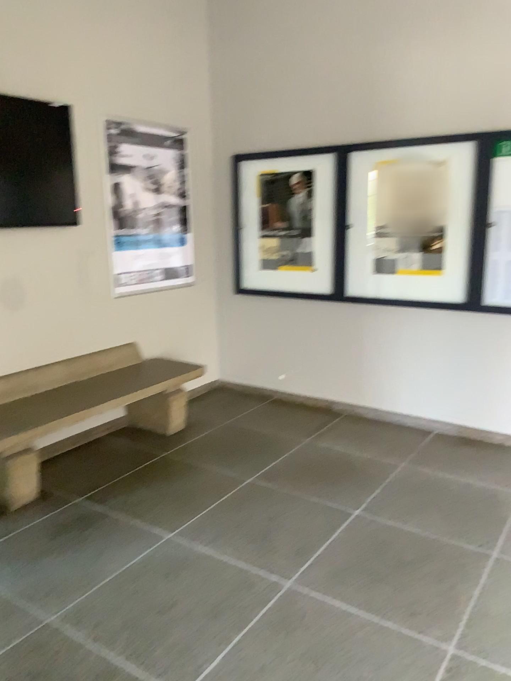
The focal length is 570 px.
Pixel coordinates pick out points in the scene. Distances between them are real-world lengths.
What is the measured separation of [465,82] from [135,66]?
2201 millimetres

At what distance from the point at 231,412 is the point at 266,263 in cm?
125

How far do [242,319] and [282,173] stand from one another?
1.27 meters

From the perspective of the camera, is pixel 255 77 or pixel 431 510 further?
pixel 255 77

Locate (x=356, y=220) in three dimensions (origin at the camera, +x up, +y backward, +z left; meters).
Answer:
(0.82, -4.14, -0.74)

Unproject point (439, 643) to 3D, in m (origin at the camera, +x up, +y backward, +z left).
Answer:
(-1.12, -2.05, -0.67)

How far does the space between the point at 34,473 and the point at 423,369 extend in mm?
2639

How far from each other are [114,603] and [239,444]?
1.64 meters

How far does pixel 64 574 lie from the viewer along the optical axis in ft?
8.07

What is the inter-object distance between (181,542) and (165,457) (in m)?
0.99

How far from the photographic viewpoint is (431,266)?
154 inches

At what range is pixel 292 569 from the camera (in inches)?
97.1

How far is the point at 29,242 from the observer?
3.42 m

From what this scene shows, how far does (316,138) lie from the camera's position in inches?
166

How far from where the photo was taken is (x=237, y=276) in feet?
15.9

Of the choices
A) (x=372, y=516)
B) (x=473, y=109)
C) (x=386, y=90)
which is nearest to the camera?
(x=372, y=516)

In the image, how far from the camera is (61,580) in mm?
2426

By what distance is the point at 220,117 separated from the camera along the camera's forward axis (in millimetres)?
4660

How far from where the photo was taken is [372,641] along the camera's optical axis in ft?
6.77

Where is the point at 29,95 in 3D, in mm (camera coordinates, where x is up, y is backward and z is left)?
(1395, -3342, 1323)

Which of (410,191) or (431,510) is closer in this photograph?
(431,510)

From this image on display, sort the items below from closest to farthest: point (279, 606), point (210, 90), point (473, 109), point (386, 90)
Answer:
point (279, 606)
point (473, 109)
point (386, 90)
point (210, 90)
